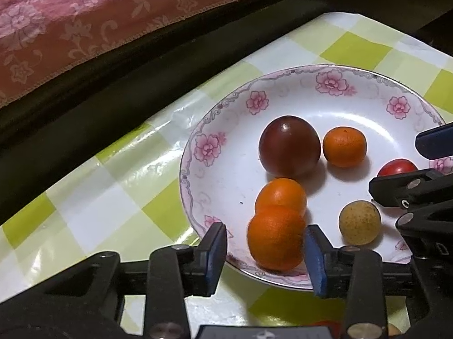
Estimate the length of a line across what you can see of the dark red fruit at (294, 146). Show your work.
Physical size ≈ 4.1 cm
Edge pixels: (258, 146), (320, 146)
Apparent size = 320 - 258 = 62 px
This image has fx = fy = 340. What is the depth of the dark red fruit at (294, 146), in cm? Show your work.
Depth = focal length × physical size / apparent size = 340 × 4.1 / 62 = 22.5 cm
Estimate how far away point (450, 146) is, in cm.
16.8
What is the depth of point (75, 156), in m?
0.28
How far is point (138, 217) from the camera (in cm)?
23.5
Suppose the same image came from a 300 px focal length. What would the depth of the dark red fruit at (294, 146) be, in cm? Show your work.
Depth = focal length × physical size / apparent size = 300 × 4.1 / 62 = 19.8 cm
